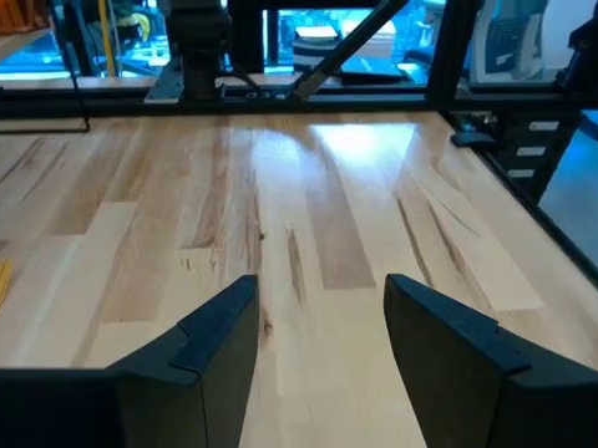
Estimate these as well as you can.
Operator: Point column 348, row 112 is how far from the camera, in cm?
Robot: 63.2 cm
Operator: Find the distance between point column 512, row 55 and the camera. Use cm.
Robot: 199.9 cm
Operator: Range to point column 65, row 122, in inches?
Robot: 22.6 in
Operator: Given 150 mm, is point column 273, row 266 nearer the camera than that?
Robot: No
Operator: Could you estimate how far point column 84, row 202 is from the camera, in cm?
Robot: 42.1 cm
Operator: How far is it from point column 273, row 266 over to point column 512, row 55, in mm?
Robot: 2131 mm
